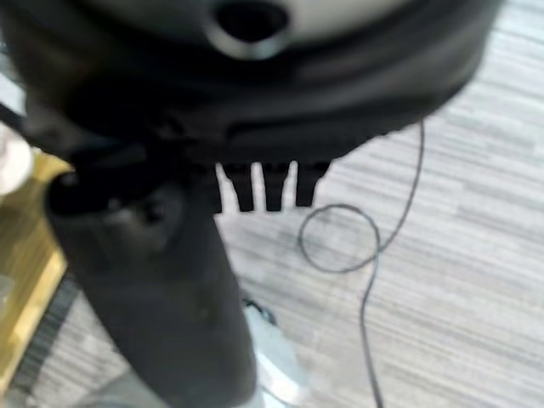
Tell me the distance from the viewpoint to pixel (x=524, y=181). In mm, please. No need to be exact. 549 millimeters
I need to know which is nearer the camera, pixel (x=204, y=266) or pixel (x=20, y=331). Pixel (x=204, y=266)
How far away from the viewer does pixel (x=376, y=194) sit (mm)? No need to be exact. 574 millimeters
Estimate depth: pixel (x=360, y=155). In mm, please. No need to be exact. 597 millimeters
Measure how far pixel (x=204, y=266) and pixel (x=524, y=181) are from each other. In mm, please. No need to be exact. 756 millimeters
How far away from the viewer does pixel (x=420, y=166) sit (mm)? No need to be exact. 578 millimeters
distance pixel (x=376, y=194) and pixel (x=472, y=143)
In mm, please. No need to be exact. 252 millimeters
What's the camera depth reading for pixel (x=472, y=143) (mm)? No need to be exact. 579 millimeters
